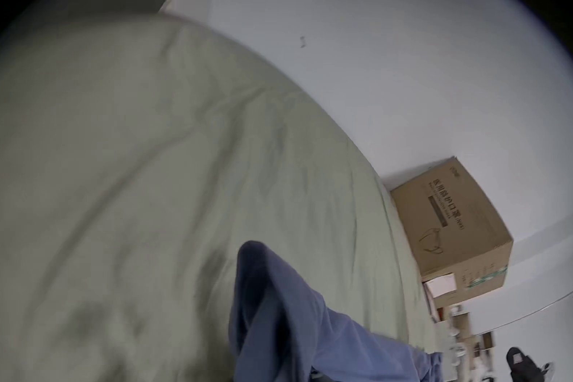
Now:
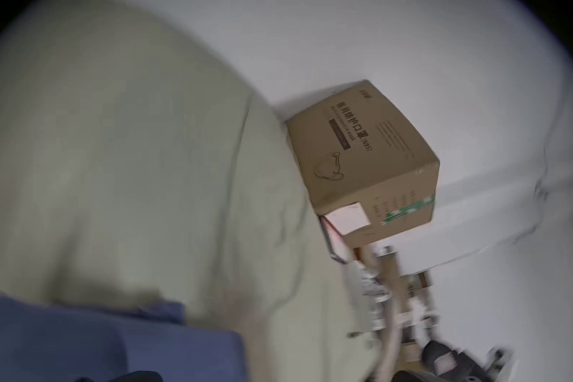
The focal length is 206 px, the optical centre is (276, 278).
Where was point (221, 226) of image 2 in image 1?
[400, 296]
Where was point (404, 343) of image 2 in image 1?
out of view
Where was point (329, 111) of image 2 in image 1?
[428, 187]
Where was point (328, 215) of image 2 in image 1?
[428, 282]
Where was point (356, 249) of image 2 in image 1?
[440, 309]
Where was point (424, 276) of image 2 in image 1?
[489, 336]
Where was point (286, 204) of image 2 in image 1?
[411, 275]
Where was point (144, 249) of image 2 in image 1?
[387, 310]
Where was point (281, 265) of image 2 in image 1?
[416, 323]
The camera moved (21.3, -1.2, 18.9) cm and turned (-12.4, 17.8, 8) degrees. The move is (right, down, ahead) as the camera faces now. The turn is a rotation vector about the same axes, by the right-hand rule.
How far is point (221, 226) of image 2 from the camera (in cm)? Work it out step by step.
Match in image 1: (400, 296)
Lens distortion: too large to triangulate
Depth ≈ 27.7 cm
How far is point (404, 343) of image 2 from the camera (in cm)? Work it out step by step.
Match in image 1: out of view, so can't triangulate
Depth ≈ 118.6 cm
